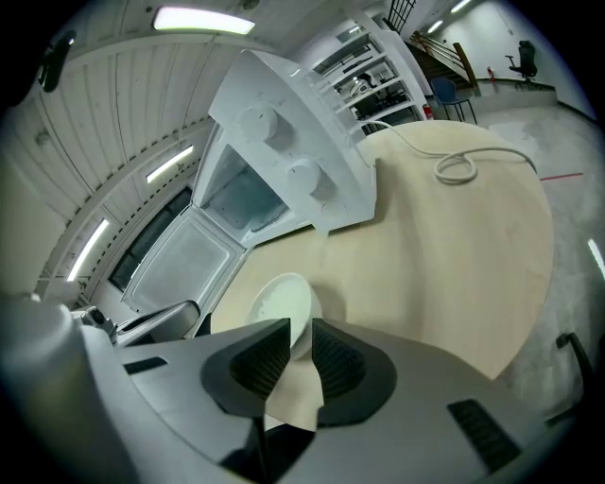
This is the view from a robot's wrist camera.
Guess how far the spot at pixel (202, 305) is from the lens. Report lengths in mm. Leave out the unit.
376
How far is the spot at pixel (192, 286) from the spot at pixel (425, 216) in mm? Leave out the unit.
549
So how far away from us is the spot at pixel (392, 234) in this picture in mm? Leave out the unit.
161
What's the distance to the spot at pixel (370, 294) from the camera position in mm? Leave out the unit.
137
